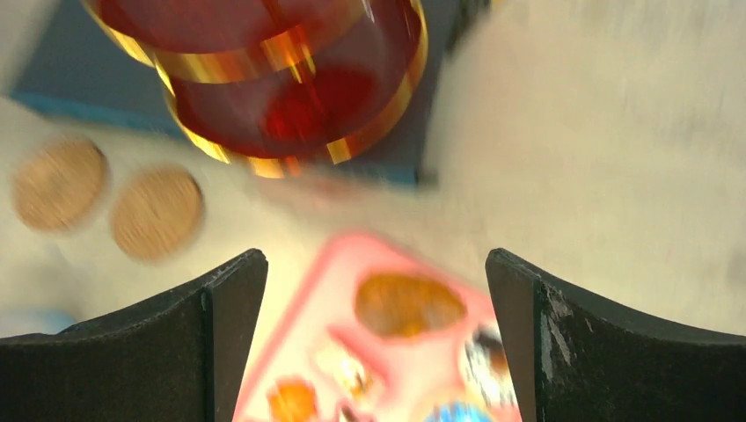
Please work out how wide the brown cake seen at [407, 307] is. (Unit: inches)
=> The brown cake seen at [407, 307]: about 2.1 in.
